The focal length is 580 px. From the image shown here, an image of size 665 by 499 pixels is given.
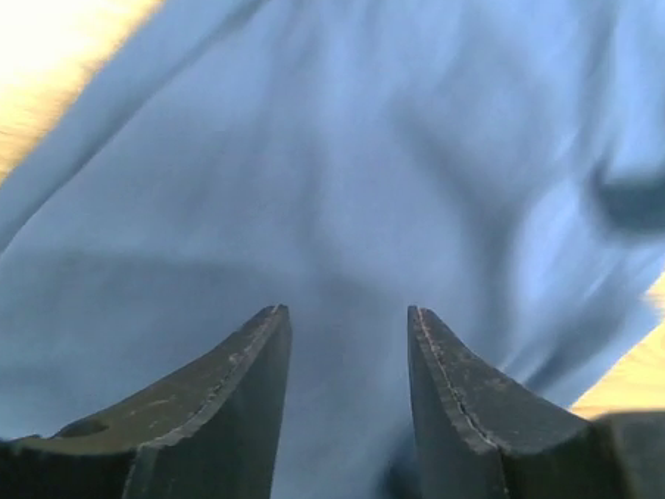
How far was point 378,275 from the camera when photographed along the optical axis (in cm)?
23.6

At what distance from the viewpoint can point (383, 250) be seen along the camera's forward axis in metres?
0.235

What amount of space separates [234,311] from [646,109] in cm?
22.7

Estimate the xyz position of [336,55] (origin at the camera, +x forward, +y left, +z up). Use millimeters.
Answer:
(207, -1, 69)

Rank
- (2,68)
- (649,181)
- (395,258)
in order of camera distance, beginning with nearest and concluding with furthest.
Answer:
(2,68)
(395,258)
(649,181)

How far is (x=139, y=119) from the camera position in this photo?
18.4cm

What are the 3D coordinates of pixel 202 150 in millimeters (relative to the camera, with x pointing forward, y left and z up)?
(193, 43, 32)

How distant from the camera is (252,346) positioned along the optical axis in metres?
0.113

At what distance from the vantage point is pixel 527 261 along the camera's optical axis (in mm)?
268

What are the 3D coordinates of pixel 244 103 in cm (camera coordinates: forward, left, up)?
(19.6, 2.9, 4.9)

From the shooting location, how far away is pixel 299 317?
224mm

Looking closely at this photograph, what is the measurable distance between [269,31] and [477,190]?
0.109 metres

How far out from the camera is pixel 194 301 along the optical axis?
205 millimetres

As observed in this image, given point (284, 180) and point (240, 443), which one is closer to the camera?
point (240, 443)

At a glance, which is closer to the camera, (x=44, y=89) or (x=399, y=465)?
(x=44, y=89)

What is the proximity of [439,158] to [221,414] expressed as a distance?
0.569 ft

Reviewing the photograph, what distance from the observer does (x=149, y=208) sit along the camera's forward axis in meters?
0.190

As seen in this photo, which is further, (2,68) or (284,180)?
(284,180)

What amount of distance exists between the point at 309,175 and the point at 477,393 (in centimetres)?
13.9

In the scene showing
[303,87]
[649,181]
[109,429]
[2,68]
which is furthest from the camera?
[649,181]

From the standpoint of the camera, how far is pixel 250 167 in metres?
0.202

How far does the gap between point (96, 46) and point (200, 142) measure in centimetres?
4.1
